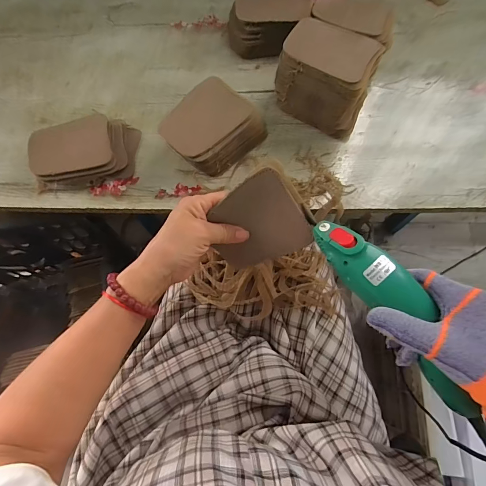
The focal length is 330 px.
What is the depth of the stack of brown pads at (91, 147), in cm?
48.2
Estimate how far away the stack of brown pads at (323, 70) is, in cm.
48.2
